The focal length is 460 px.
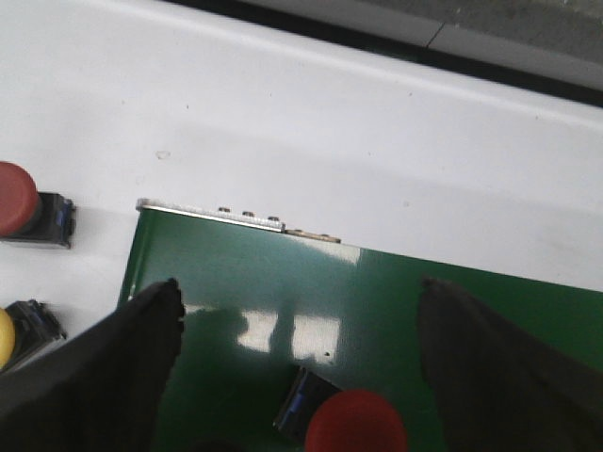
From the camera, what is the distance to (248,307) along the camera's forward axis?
0.244 m

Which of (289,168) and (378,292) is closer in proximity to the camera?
(378,292)

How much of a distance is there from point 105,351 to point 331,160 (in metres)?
0.274

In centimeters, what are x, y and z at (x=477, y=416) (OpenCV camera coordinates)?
(3.4, 4.1, 9.0)

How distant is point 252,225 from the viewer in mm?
252

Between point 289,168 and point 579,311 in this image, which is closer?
point 579,311

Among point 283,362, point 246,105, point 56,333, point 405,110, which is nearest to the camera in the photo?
point 283,362

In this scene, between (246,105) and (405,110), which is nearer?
(246,105)

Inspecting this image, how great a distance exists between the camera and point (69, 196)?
0.304 m

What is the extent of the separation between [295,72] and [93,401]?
1.023ft

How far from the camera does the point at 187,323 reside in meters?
0.237

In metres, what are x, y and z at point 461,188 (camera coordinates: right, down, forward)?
(0.122, -0.013, 0.355)

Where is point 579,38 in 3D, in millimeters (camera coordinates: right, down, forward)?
(186, -112, 312)

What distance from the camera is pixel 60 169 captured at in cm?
30.8

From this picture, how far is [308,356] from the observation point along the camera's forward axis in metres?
0.244

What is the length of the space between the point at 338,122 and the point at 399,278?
5.56 inches

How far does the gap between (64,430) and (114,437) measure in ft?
0.061

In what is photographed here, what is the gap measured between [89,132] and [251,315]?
0.176 metres

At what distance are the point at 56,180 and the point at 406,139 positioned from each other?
25.0cm

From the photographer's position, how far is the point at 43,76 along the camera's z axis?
12.67 inches

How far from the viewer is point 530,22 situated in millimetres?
306

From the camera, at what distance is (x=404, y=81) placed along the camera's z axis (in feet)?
1.215

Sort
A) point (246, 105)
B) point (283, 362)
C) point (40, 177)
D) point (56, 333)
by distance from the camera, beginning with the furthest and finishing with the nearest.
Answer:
point (246, 105) → point (40, 177) → point (56, 333) → point (283, 362)
